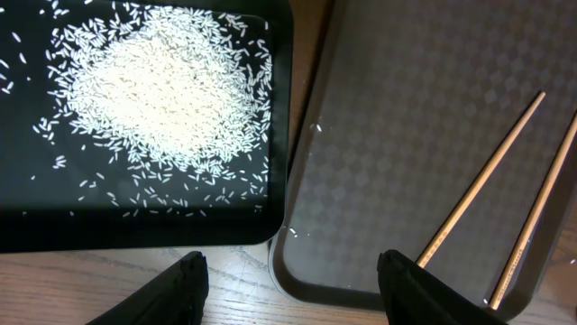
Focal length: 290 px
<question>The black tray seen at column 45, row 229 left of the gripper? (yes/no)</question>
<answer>Yes.</answer>
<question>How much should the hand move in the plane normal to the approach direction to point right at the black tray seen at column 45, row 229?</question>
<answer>189 mm left; 73 mm down.</answer>
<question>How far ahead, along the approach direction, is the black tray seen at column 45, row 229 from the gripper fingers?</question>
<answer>107 mm.</answer>
